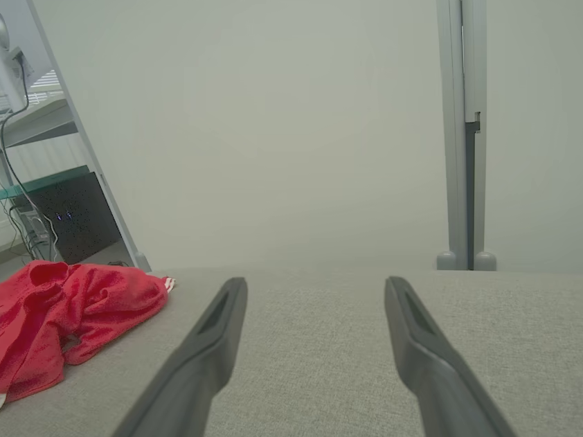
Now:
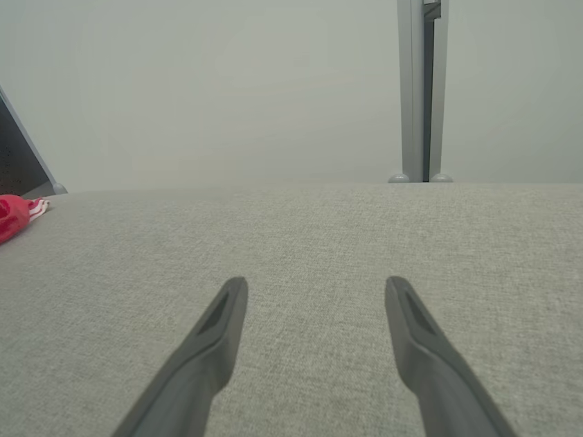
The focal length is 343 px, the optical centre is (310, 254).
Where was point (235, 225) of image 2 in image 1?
[342, 307]
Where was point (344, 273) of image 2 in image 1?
hidden
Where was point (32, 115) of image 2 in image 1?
[125, 196]
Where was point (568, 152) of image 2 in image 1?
out of view
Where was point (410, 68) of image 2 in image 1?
[454, 168]
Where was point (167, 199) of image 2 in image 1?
[272, 280]
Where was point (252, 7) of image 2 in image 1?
[323, 122]
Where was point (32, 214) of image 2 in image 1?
[163, 290]
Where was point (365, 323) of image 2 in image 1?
hidden
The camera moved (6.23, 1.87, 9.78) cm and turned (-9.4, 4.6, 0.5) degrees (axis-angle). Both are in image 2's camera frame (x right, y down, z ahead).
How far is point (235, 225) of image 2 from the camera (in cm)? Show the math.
Same point in image 1: (342, 307)
Lens distortion: small
With the camera's turn undone = (342, 307) rotated by (9.4, -4.6, -0.5) degrees = (314, 250)
Shift in x = 314 - 235 = 79 px
Pixels from centre = 314 - 310 = 4 px
Depth = (focal length * move right - pixels from centre * move ahead) / shift = (343 * 6.23 - 4 * 9.78) / 79 = (2136.89 - 39.12) / 79 = 2097.77 / 79 = 26.6 cm
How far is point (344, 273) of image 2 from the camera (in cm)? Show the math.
Same point in image 1: hidden, so can't triangulate
Depth by eye ~ 18.7 cm
